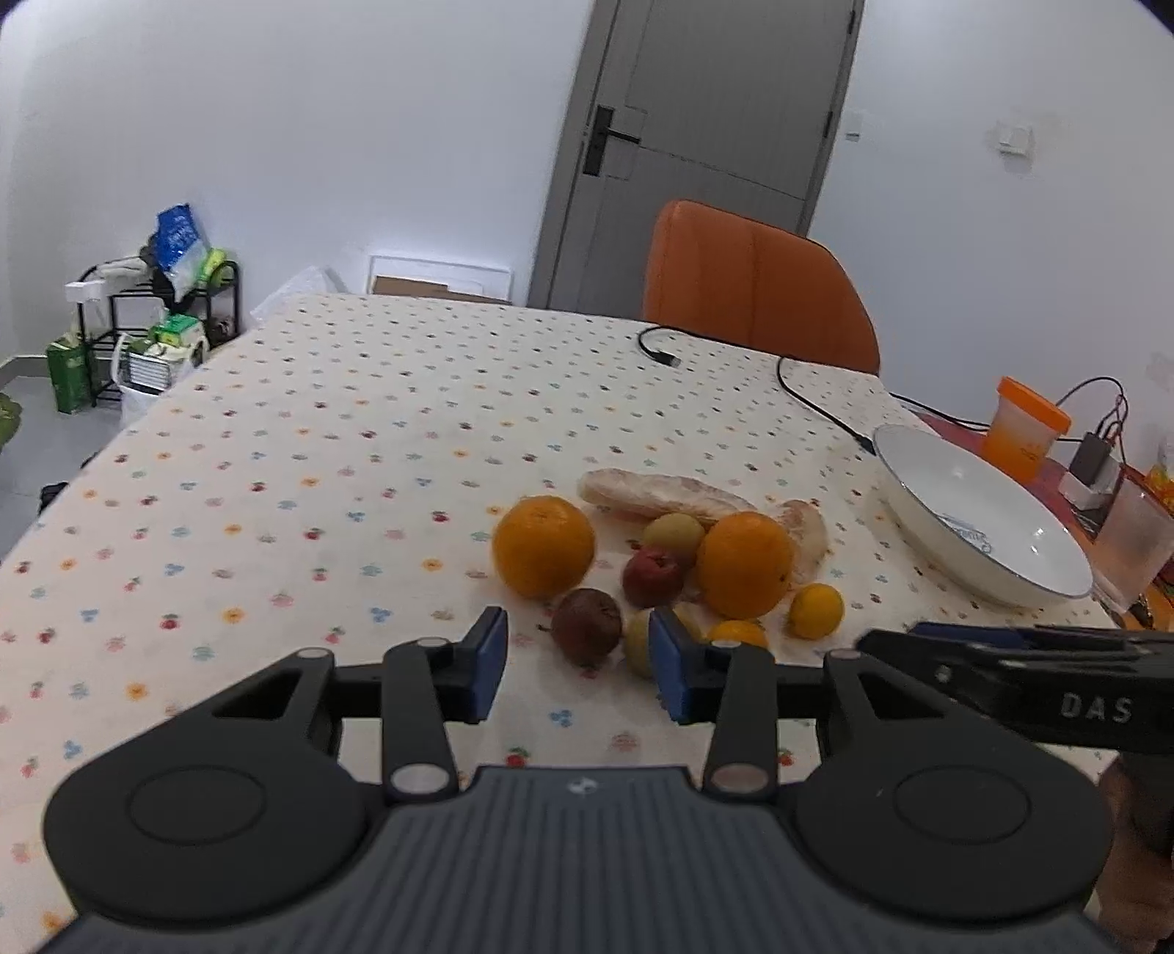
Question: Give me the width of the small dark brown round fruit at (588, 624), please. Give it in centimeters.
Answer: 2.4 centimeters

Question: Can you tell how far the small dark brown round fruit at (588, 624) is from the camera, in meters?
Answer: 0.178 meters

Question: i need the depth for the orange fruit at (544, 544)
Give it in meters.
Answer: 0.193 meters

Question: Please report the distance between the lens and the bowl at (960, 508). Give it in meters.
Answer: 0.362 meters

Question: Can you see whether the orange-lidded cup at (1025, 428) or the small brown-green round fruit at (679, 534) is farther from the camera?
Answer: the orange-lidded cup

